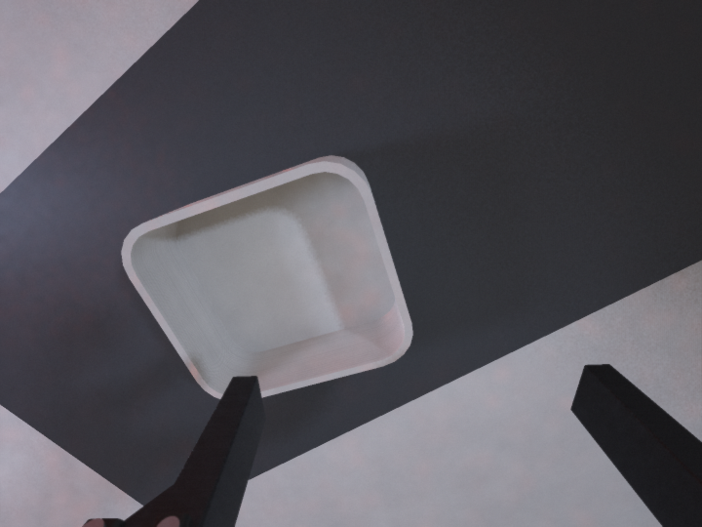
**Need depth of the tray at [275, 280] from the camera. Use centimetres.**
I'd estimate 20.1 cm.

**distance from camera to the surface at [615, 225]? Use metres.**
That's 0.188 m.

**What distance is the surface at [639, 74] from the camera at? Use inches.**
Estimated at 6.3 in.

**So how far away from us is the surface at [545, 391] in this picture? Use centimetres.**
Maybe 23.8 cm.

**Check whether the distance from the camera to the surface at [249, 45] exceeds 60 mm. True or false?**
True

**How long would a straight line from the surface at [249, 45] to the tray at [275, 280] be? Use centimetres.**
Roughly 12.7 cm.

